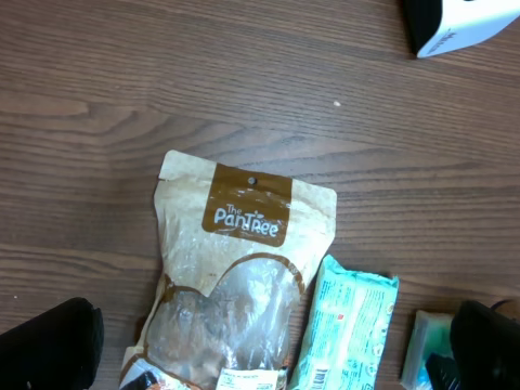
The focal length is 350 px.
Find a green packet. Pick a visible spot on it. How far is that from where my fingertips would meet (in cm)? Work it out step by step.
Where the fingertips would meet: pixel (262, 320), depth ≈ 9.5 cm
Green packet: pixel (354, 299), depth ≈ 30.4 cm
Forward = object depth − fingertip depth = 30.4 − 9.5 = 20.9 cm
Right of the fingertips ≈ 7.8 cm
Down from the fingertips ≈ 5.6 cm
Distance = √(forward² + right² + down²) = √(20.9² + 7.8² + 5.6²) = 23.0 cm
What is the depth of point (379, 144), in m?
0.34
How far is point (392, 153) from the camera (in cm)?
33.9
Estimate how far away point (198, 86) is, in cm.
30.7
